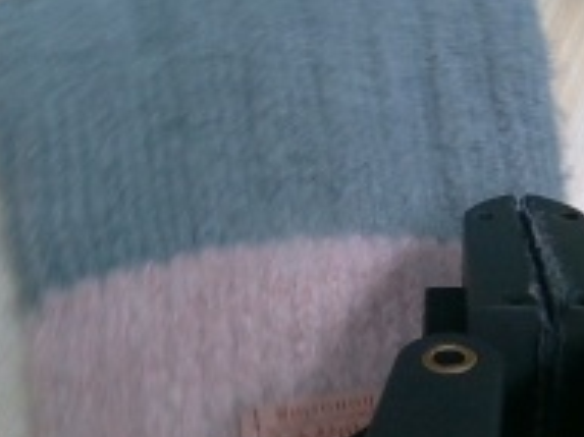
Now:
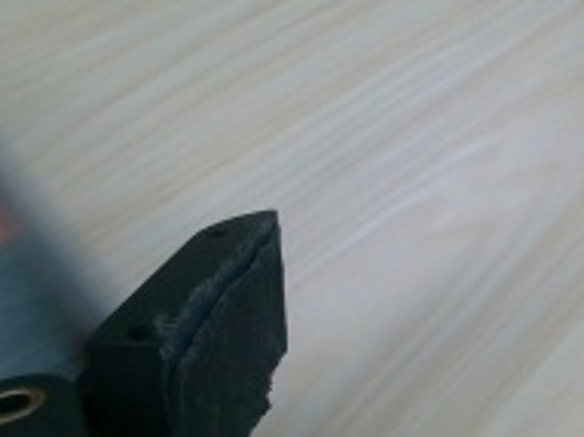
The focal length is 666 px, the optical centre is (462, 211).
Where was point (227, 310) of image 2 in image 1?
on the gripper
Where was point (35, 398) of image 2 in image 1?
on the gripper
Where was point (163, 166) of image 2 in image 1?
out of view
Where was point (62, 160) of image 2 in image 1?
out of view
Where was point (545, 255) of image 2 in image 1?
out of view
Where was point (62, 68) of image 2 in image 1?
out of view
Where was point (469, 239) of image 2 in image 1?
out of view
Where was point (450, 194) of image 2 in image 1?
out of view
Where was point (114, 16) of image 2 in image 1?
out of view
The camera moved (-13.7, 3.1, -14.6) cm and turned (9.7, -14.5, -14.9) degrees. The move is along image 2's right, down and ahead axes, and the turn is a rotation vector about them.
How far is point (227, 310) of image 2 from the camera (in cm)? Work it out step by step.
In image 1: it moves with the camera, so can't triangulate
Estimated depth: about 7.5 cm
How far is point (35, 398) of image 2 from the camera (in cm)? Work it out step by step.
In image 1: it moves with the camera, so can't triangulate
Estimated depth: about 6.3 cm
